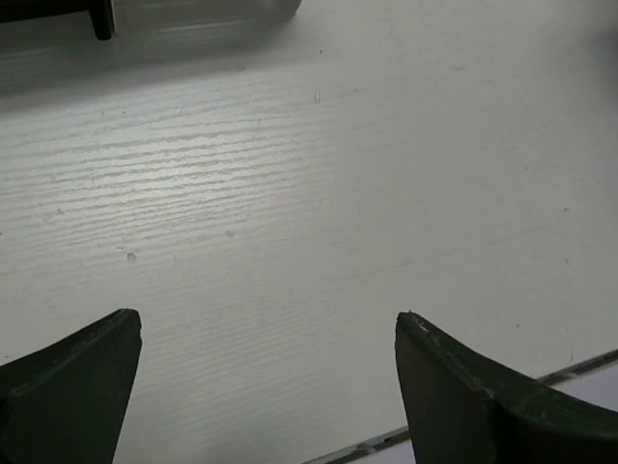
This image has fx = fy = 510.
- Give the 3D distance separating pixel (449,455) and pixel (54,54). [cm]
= 27.1
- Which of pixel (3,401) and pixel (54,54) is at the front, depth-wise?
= pixel (3,401)
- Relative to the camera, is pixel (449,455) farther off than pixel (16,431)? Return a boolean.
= true
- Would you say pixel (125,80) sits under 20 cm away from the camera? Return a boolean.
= false
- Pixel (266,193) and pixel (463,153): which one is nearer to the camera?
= pixel (266,193)
